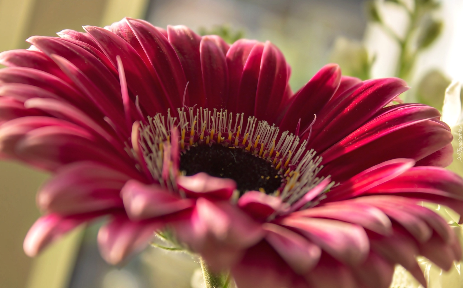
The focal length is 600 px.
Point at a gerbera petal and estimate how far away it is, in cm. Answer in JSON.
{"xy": [391, 150], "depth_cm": 11.1}
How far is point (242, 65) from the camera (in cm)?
12.9
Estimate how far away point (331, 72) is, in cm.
12.3
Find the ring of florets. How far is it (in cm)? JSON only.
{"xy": [233, 140], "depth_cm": 13.9}
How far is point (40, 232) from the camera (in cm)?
7.9
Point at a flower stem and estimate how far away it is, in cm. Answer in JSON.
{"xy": [212, 277], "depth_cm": 9.7}
